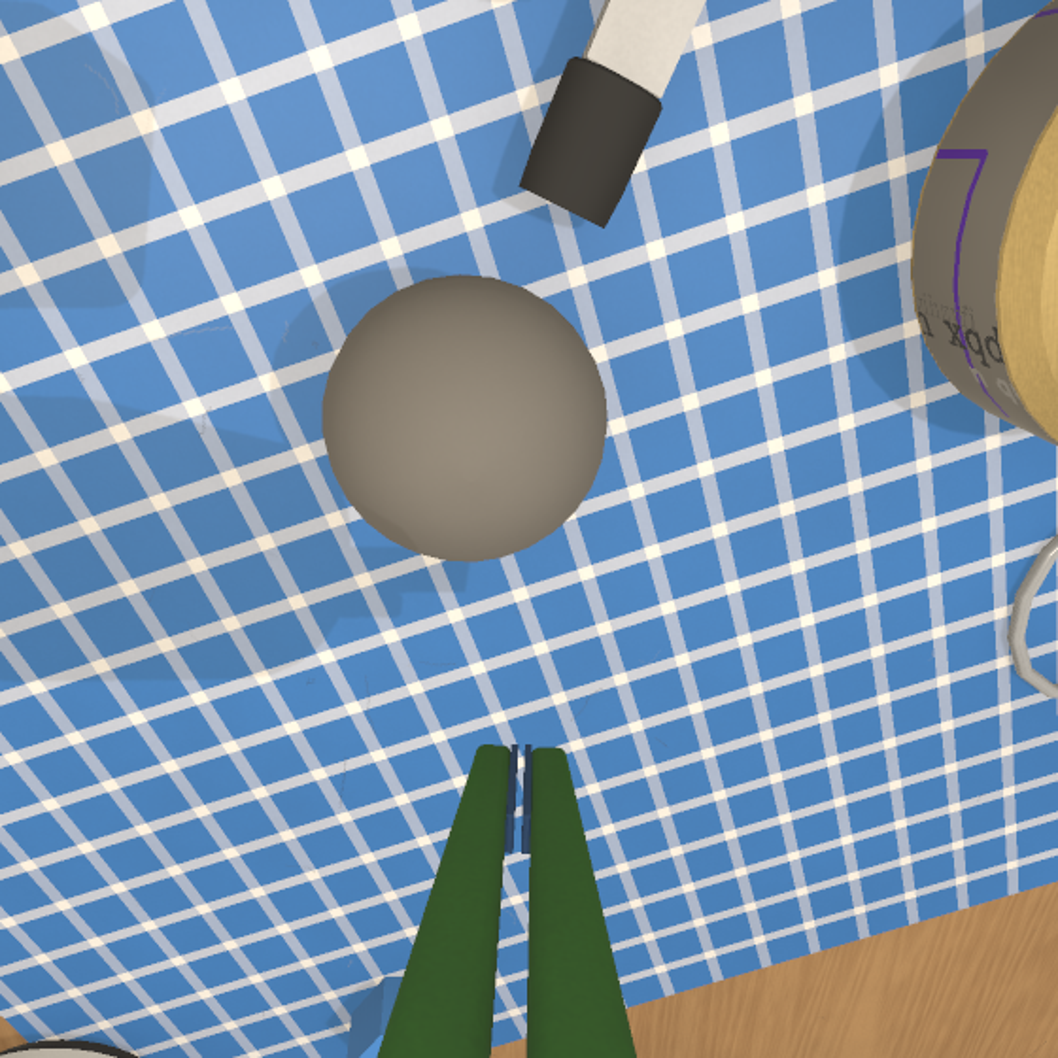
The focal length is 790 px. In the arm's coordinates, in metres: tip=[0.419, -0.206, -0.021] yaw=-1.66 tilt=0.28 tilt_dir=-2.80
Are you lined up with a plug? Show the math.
Plug: pixel (609, 106)
Spot straight below the gripper: (497, 572)
Offset right in the picture ≈ 0.014 m
Offset up in the picture ≈ 0.092 m
Picture right, in the arm's axes = (cos(yaw), sin(yaw)) = (cos(-1.66), sin(-1.66)) = (-0.089, -0.996)
Picture up, in the arm's axes = (-sin(yaw), cos(yaw)) = (0.996, -0.089)
Move = offset right * picture right + offset up * picture up = 0.014 * (-0.089, -0.996) + 0.092 * (0.996, -0.089) = (0.090, -0.022) m
Target = tip + move = (0.419, -0.206) + (0.090, -0.022) = (0.509, -0.228) m
Distance to move = sqrt(0.090^2 + (-0.022)^2) = 0.093 m
Lined up (within 0.02 m)? 0.093 >= 0.02, so no
